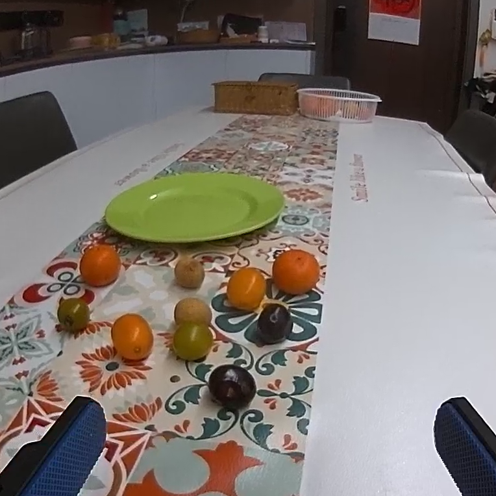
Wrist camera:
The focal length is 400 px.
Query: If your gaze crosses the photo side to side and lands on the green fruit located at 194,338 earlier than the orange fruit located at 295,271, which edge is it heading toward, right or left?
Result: right
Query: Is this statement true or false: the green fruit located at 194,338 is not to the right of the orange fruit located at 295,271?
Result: true
